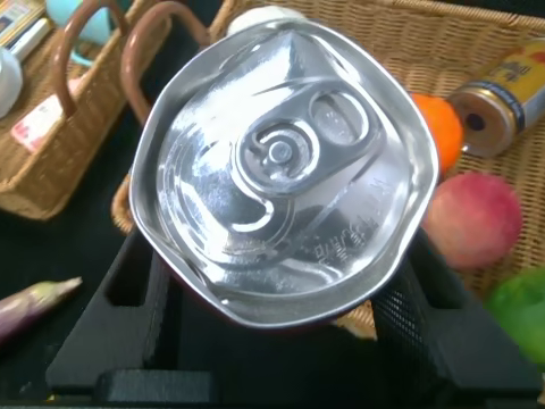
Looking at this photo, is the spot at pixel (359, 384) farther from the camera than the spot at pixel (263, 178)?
Yes
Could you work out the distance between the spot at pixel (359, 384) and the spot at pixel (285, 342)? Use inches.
Estimated: 2.5 in.
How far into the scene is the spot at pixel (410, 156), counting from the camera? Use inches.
I'd estimate 3.3 in.
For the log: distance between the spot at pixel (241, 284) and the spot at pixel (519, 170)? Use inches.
I'd say 14.1 in.
